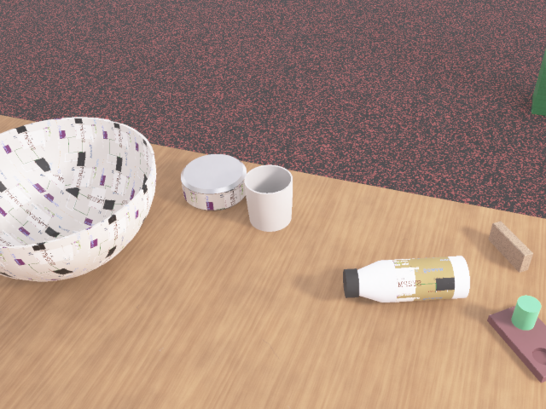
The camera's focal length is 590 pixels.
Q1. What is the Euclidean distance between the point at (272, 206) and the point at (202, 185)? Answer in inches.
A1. 4 inches

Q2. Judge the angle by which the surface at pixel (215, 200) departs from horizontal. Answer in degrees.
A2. 90°

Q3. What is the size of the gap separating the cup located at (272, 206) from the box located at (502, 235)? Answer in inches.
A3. 9 inches

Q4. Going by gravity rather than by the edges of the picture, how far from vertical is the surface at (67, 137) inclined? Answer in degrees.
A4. 12°

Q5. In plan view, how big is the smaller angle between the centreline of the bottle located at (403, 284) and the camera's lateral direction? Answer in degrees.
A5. 2°

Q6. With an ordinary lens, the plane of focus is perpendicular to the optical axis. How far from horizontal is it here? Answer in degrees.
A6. 51°

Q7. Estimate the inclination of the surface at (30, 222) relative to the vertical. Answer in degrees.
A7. 48°

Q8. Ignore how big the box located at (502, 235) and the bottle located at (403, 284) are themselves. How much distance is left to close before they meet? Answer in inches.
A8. 3 inches

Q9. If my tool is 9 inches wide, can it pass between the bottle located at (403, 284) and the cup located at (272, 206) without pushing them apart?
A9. no

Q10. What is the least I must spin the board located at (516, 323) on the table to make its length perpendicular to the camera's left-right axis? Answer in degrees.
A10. 19°

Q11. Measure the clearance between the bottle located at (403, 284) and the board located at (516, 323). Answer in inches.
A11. 1 inch

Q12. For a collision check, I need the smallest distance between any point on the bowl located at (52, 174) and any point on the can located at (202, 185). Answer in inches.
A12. 2 inches

